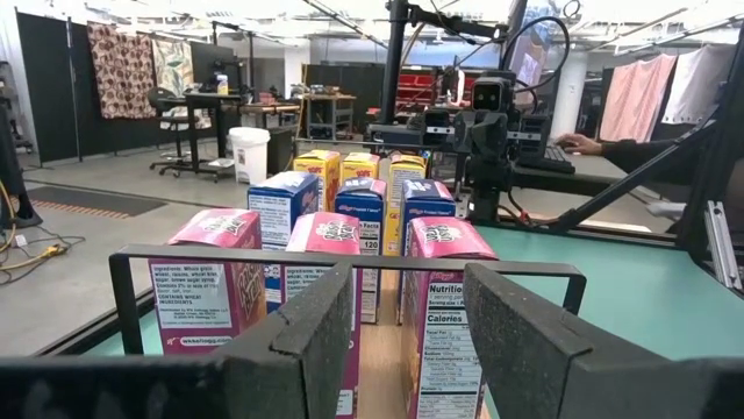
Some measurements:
From the wrist camera view, is the cereal box @ (319, 162) on the gripper's left side?
1. Yes 2. No
1. Yes
For alignment with the blue cardboard box @ (427, 201), what lateral step should the arm take?
1. right 0.03 m 2. left 0.03 m
1. right 0.03 m
Distance from the end of the fingers to the pink Raisin Bran box @ (210, 292), please.
1. 0.13 m 2. 0.23 m 3. 0.04 m 4. 0.07 m
1. 0.13 m
